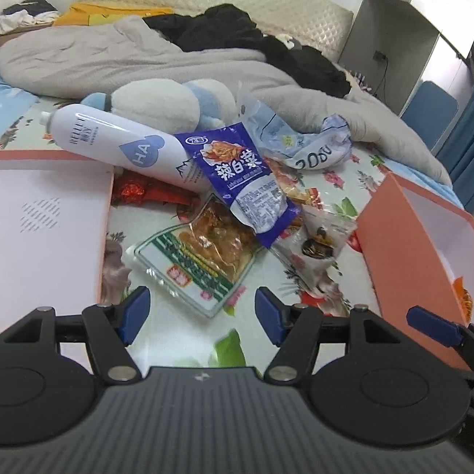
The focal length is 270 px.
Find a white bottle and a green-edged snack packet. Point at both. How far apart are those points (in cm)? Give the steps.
White bottle: at (101, 135), depth ~ 27.8 cm
Green-edged snack packet: at (202, 259), depth ~ 28.9 cm
Gap across the image ~ 17.7 cm
Depth gap = 28.9 - 27.8 = 1.1 cm
Straight-line distance = sqrt(gap across the image**2 + depth gap**2) = sqrt(17.7**2 + 1.1**2) = 17.7 cm
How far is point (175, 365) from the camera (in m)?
0.22
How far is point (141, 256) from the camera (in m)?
0.26
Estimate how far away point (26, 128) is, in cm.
39.3
